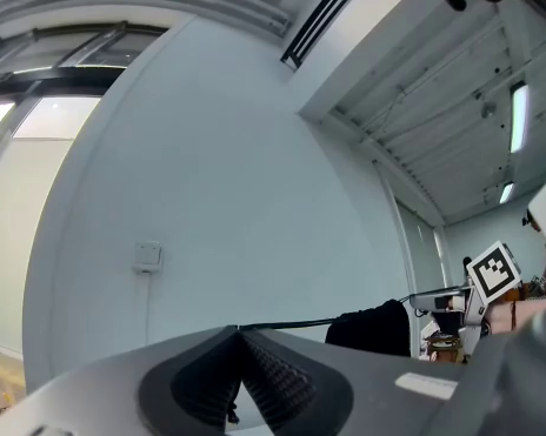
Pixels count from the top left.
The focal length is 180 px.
Which has the lower depth value, point (91, 266) or point (224, 129)?
Answer:
point (91, 266)
I want to know how far point (224, 129) is from point (312, 220). I need it in centimeters.
Answer:
63.3 cm
What is the distance between point (178, 315) and point (91, 266), measured point to point? I need it in centimeters.
Answer:
30.2 cm
